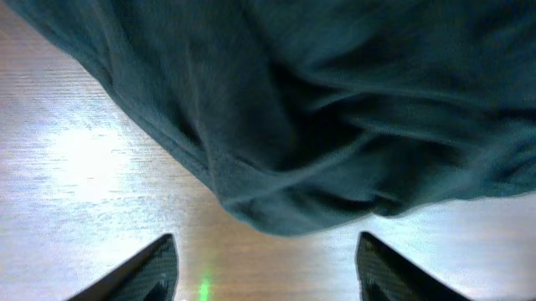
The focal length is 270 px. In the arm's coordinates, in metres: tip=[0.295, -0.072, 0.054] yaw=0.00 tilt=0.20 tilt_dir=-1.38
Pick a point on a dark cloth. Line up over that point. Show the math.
Dark cloth: pixel (328, 137)
Going straight down, the gripper lands at: (264, 187)
Gap right in the image: about 0.028 m
Gap up in the image: about 0.019 m
Image right, in the arm's axes = (cos(yaw), sin(yaw)) = (cos(0.00), sin(0.00)) = (1.000, 0.000)
Image up, in the arm's axes = (-sin(yaw), cos(yaw)) = (0.000, 1.000)
Move = gap right * image right + gap up * image up = 0.028 * (1.000, 0.000) + 0.019 * (0.000, 1.000) = (0.028, 0.019) m
Target = tip + move = (0.295, -0.072) + (0.028, 0.019) = (0.323, -0.053) m
Length of the move = sqrt(0.028^2 + 0.019^2) = 0.034 m
Lined up before moving (within 0.02 m)? 0.034 >= 0.02, so no
